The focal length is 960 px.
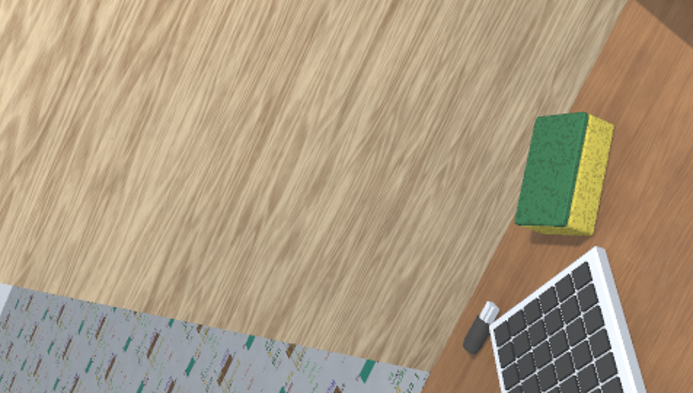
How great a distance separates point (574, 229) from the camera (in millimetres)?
722

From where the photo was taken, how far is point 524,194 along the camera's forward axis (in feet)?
2.505

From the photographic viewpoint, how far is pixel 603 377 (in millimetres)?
662

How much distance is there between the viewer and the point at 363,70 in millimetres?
1034

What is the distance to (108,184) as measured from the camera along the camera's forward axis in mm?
994

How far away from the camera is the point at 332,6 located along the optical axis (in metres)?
0.991

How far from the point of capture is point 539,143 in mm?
765

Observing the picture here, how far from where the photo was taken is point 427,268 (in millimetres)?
1177

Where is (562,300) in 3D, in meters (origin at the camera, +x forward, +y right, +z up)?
(0.720, 0.165, -0.080)
